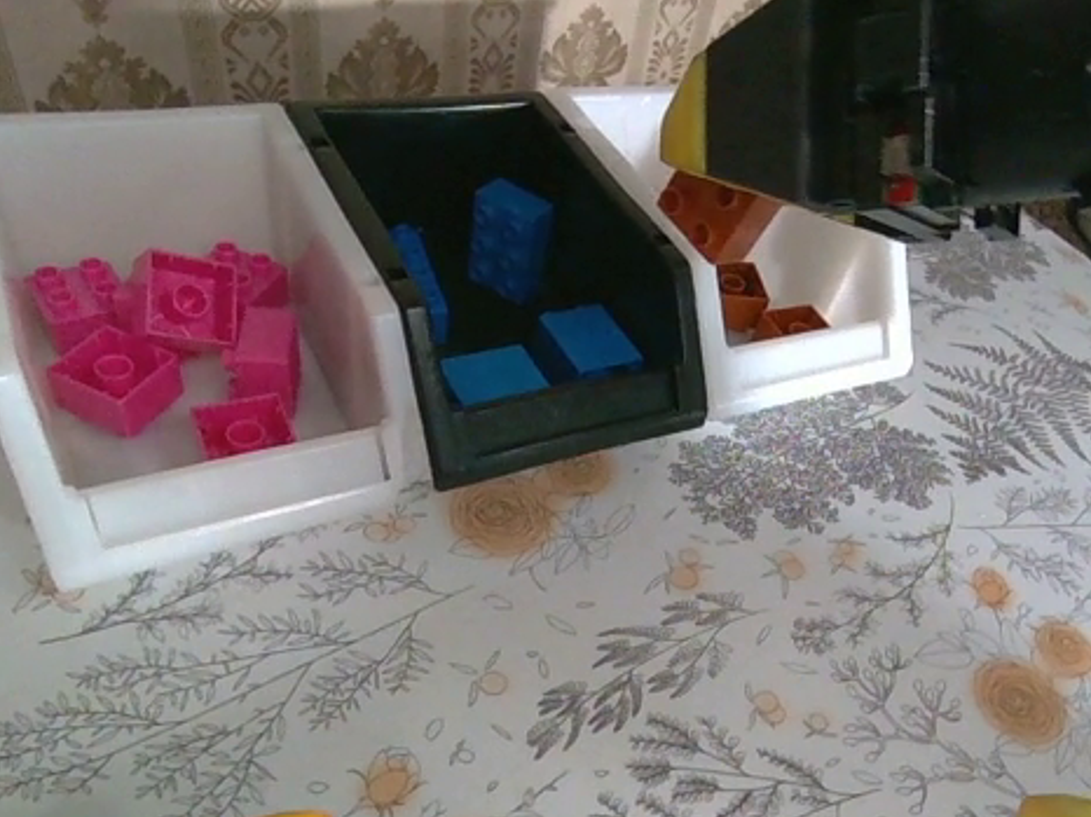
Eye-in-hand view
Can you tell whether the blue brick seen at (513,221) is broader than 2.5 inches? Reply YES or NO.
NO
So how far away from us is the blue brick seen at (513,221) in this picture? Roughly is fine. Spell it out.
sixteen inches
